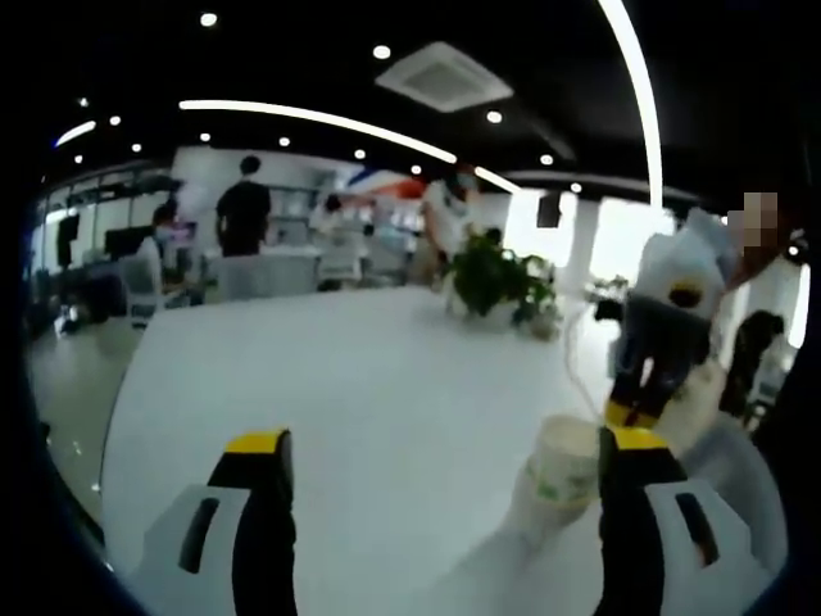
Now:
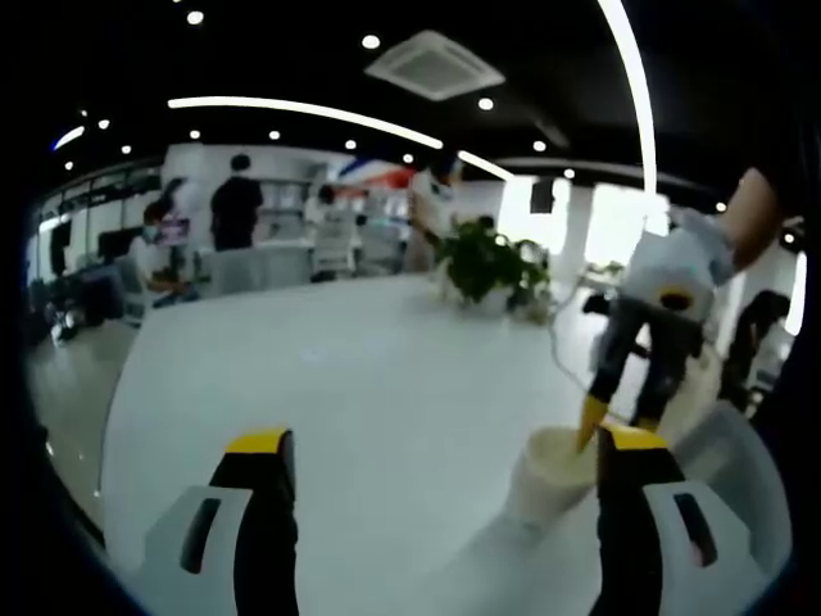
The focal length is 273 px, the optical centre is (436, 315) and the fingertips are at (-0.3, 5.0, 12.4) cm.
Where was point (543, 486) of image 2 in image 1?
[545, 498]
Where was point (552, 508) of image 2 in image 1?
[553, 522]
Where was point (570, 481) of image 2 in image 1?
[572, 494]
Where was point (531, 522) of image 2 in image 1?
[531, 539]
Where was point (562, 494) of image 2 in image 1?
[564, 508]
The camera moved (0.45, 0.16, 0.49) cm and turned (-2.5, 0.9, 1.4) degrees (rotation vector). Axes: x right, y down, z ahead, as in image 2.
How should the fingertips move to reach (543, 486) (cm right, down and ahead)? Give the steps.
Same point in image 1: (545, 498)
Lens distortion: too large to triangulate
Depth by eye ≈ 16.6 cm
Right of the camera ≈ 8.0 cm
Down from the camera ≈ 12.9 cm
Offset = (right, down, depth) - fingertips = (8.0, 12.9, 16.6) - (-0.3, 5.0, 12.4) = (8.3, 7.9, 4.2) cm
Between the fingers? no
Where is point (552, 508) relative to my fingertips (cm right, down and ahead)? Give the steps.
Same point in image 1: (553, 522)
Lens distortion: too large to triangulate
Depth by eye ≈ 16.7 cm
Right of the camera ≈ 9.4 cm
Down from the camera ≈ 15.8 cm
Offset = (right, down, depth) - fingertips = (9.4, 15.8, 16.7) - (-0.3, 5.0, 12.4) = (9.7, 10.8, 4.3) cm
Between the fingers? no
